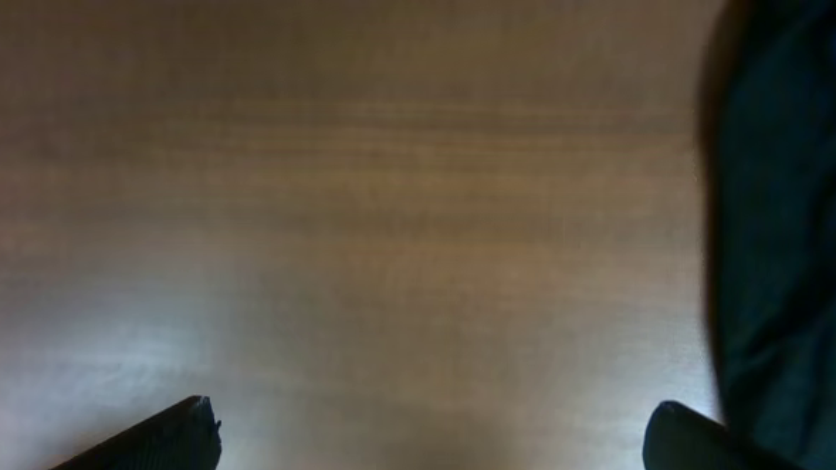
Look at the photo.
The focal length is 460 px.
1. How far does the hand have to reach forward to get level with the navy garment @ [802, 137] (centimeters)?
18.3
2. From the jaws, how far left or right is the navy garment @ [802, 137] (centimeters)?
right: 20.2
